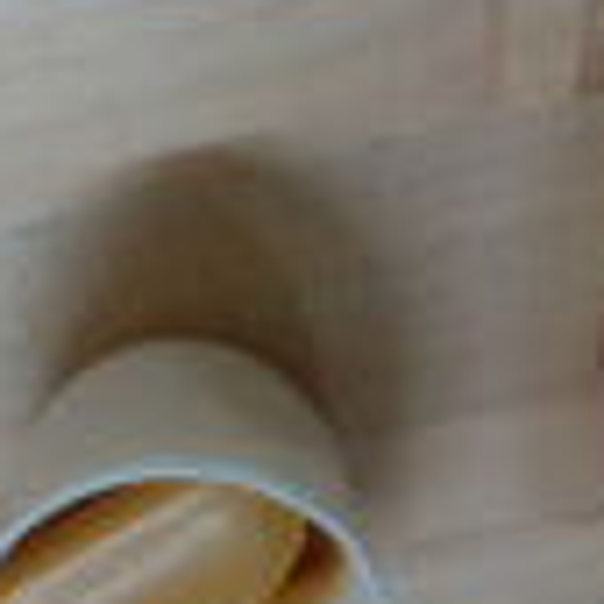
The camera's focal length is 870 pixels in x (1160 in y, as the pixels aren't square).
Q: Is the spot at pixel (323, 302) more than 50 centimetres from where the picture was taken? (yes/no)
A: no
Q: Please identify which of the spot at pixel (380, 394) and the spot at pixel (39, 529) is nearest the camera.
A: the spot at pixel (39, 529)
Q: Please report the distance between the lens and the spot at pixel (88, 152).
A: 19.3 centimetres
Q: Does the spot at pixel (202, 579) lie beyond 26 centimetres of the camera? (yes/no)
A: no
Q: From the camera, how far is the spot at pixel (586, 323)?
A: 23.1 centimetres
